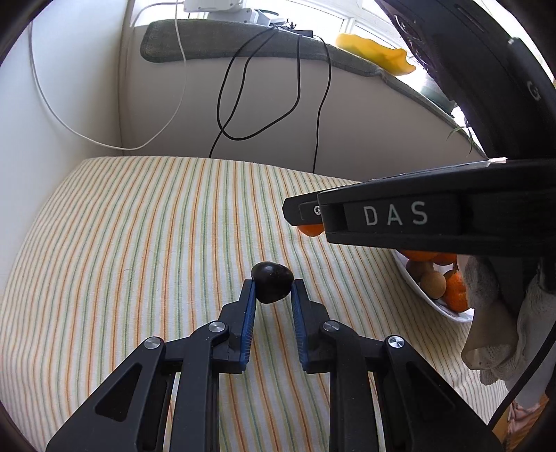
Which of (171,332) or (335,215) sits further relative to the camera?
(171,332)

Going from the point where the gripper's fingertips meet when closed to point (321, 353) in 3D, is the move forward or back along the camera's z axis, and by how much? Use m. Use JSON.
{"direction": "back", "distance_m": 0.061}

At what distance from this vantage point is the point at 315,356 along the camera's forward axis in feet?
0.224

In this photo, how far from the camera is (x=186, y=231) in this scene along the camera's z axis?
6.52 inches

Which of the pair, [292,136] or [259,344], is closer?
[259,344]

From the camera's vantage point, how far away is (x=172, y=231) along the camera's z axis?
0.161 metres

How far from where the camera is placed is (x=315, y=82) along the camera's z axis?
0.302 m

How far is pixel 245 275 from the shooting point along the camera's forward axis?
153 millimetres

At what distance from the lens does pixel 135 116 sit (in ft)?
0.950

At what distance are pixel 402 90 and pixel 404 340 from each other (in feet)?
1.581

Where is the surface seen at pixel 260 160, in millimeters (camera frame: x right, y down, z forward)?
(-27, -140, 408)

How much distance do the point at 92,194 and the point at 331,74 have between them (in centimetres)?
40.0

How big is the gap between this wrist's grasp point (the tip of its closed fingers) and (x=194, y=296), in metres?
0.054

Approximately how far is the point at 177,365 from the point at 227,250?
10.8cm

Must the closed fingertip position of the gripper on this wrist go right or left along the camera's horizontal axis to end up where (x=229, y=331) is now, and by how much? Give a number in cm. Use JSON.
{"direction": "left", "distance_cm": 1.8}

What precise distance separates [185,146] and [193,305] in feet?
1.065

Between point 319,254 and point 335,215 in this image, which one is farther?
point 319,254

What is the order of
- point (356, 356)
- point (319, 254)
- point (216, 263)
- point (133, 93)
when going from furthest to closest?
point (133, 93), point (319, 254), point (216, 263), point (356, 356)

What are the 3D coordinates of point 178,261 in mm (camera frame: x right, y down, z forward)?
(-71, 22, 146)

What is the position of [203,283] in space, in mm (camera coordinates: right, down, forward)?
(-49, 36, 140)

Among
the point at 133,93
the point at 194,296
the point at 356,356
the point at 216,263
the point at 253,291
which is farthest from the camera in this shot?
the point at 133,93

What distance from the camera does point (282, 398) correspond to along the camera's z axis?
0.098 metres

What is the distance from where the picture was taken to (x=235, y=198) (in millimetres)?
207

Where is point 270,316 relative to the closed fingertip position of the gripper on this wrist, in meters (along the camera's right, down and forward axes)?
(-0.002, 0.023, 0.007)

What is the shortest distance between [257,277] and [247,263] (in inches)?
1.68

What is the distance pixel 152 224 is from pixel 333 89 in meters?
0.365

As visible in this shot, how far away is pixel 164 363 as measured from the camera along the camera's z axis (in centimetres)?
6.1
